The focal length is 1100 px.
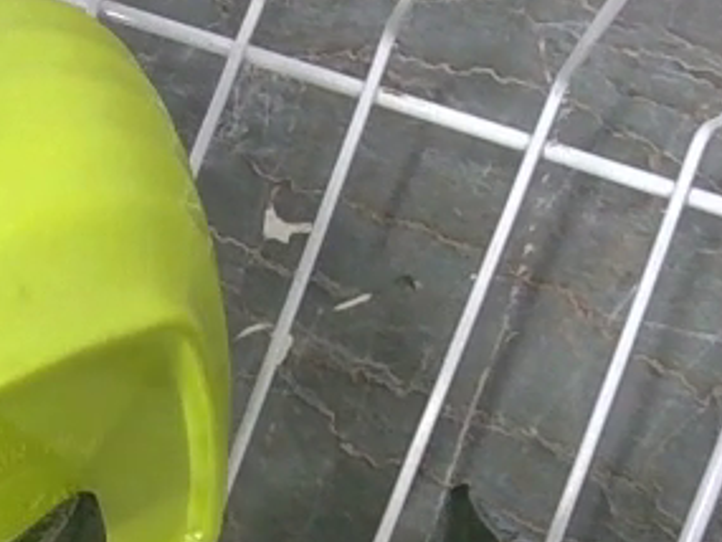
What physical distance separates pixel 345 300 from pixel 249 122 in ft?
0.146

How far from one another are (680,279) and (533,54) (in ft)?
0.184

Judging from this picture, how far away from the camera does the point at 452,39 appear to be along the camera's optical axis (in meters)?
0.241

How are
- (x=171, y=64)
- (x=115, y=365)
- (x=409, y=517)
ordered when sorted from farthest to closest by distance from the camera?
1. (x=171, y=64)
2. (x=409, y=517)
3. (x=115, y=365)

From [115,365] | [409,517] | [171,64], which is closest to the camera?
[115,365]

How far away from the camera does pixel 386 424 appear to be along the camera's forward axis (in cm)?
22.8

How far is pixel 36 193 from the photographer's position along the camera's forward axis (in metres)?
0.128

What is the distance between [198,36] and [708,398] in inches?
5.05

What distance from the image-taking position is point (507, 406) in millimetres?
227

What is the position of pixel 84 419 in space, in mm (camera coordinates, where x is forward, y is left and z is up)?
(131, 34, -18)

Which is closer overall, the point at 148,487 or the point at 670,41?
the point at 148,487

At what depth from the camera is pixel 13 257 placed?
0.123m

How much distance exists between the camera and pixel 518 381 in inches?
8.96

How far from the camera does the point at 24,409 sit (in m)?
0.123

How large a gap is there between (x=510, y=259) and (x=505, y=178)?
0.67 inches

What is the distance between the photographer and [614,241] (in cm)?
23.0

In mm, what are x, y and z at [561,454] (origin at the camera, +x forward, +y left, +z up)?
(224, -41, -38)

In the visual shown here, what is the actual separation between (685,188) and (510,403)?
2.18 inches

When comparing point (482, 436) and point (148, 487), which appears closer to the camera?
point (148, 487)

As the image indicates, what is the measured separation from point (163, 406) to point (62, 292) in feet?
0.082

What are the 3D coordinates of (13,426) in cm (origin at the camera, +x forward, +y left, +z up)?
(12.3, 4.0, -1.8)

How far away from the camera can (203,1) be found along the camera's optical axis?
24.8cm

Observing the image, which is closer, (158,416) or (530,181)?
(158,416)
